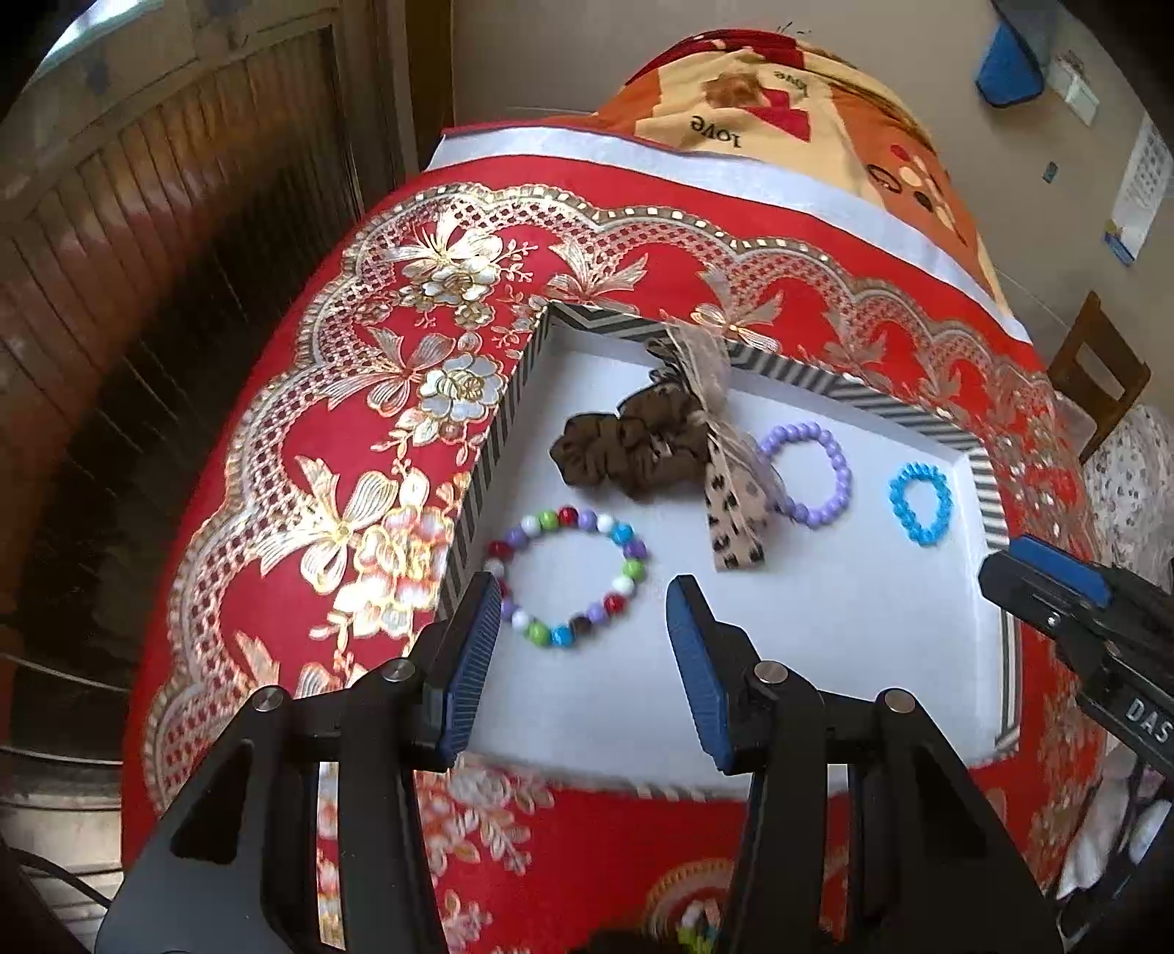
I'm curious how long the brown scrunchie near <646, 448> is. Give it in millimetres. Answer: 76
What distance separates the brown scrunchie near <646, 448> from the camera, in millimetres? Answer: 218
